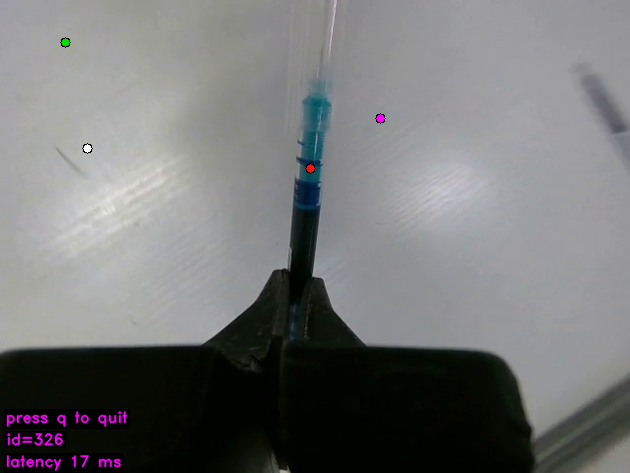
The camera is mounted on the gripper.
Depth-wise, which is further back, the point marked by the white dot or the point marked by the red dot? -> point marked by the white dot
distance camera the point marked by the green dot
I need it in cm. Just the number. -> 17.4
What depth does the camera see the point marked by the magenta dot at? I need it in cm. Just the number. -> 21.8
